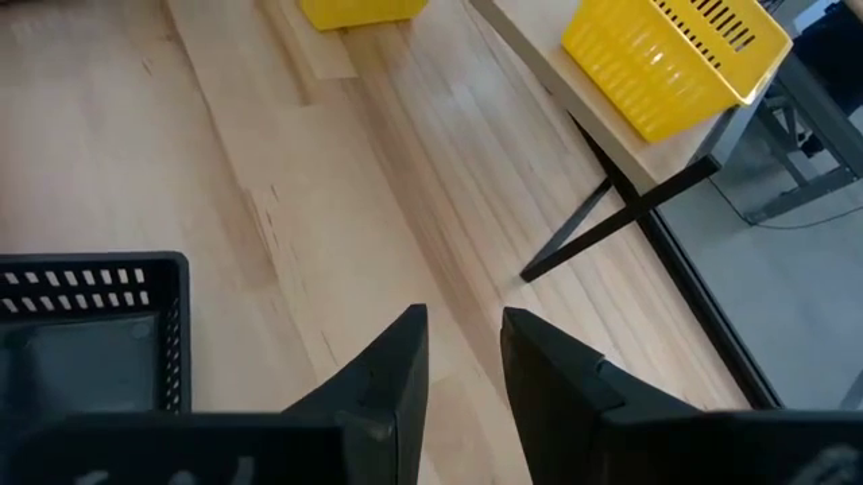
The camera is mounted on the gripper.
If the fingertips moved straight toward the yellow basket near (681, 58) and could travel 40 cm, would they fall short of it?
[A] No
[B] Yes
A
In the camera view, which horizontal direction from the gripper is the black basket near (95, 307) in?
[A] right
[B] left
B
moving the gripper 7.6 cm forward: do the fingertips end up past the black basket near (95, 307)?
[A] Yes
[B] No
B
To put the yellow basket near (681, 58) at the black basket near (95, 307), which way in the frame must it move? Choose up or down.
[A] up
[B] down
B
